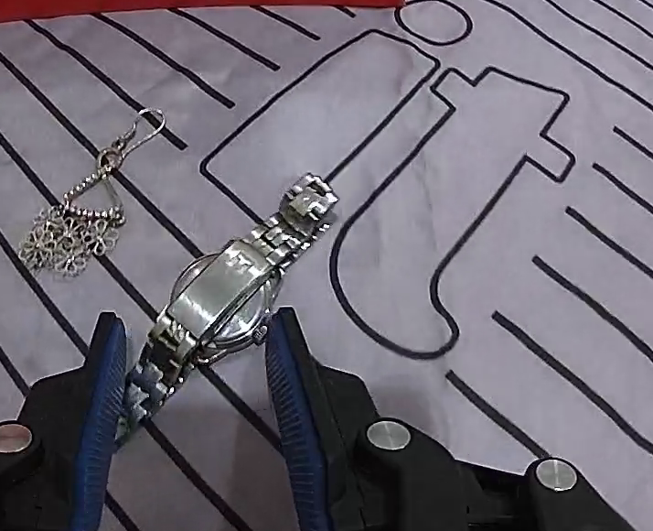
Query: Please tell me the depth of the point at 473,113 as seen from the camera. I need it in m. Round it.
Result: 0.16 m.
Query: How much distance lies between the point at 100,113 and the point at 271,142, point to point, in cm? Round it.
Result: Looks like 5 cm.
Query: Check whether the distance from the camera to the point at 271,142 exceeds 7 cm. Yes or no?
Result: Yes
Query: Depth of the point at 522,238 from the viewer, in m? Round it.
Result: Maybe 0.14 m.
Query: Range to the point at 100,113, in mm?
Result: Its depth is about 157 mm.
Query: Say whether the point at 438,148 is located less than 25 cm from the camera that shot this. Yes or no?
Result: Yes
